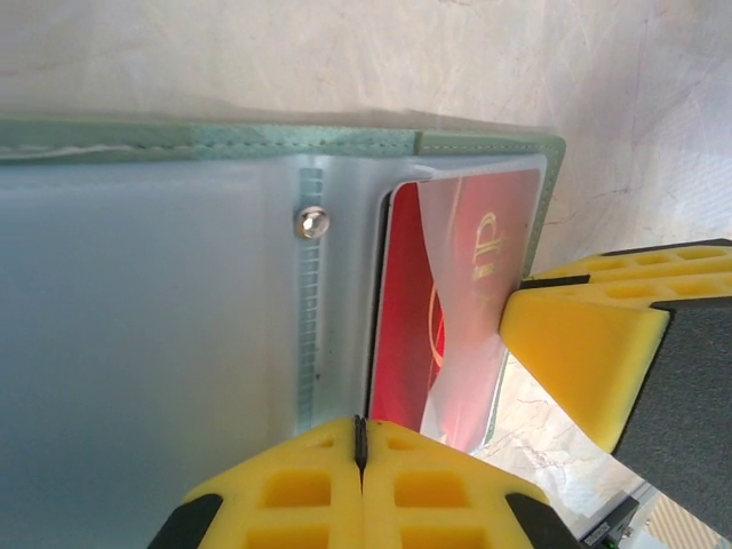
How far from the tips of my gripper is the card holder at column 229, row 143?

6.4 cm

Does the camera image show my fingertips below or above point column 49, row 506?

above

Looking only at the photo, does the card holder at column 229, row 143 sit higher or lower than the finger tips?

higher

